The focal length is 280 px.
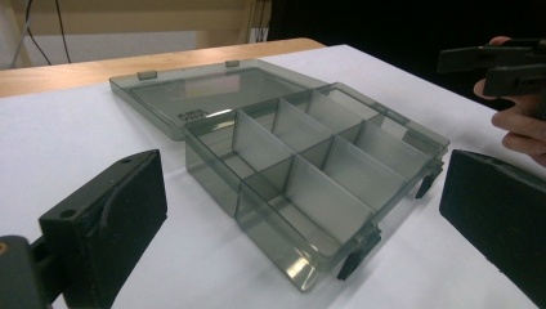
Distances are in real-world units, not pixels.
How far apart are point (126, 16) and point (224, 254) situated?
1.50 m

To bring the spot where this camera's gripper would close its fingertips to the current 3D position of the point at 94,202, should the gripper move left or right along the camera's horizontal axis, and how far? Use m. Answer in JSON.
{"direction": "left", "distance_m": 0.048}

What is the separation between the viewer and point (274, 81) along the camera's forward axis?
0.37 meters

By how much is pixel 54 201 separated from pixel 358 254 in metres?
0.19

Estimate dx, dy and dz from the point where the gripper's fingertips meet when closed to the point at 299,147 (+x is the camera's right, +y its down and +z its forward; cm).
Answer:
(1.4, -0.9, 14.2)

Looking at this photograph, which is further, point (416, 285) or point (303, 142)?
point (303, 142)

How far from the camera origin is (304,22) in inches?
52.41

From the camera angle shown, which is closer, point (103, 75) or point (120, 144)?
point (120, 144)

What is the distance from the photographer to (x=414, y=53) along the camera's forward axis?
0.97 metres

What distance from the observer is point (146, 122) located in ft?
0.84

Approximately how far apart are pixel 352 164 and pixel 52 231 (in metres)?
0.20

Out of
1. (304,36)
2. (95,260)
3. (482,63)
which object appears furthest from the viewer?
(304,36)

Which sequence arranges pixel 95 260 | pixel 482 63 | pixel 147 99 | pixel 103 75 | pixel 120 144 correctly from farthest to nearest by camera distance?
1. pixel 103 75
2. pixel 482 63
3. pixel 147 99
4. pixel 120 144
5. pixel 95 260

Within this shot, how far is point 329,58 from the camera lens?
20.16 inches

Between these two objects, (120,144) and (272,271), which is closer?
(272,271)

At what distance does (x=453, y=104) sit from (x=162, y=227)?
47.5cm

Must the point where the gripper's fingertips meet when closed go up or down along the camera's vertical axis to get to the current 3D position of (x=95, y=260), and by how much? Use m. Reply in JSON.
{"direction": "down", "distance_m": 0.020}

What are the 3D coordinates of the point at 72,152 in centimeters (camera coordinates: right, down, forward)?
(-15.1, -0.2, 21.0)

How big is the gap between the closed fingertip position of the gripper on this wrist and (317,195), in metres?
0.09

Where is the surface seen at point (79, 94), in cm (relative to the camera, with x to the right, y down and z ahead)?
(-18.7, -5.8, 26.8)

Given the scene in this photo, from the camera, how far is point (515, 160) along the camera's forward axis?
34.6 cm

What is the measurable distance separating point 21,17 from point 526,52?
154.4 cm

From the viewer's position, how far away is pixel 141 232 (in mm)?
76

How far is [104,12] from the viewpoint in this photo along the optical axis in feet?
4.09

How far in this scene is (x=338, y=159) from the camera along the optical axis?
0.23 meters

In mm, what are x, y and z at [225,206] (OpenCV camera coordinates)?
(-32, 35, 190)

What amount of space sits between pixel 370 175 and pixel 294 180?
6.0cm
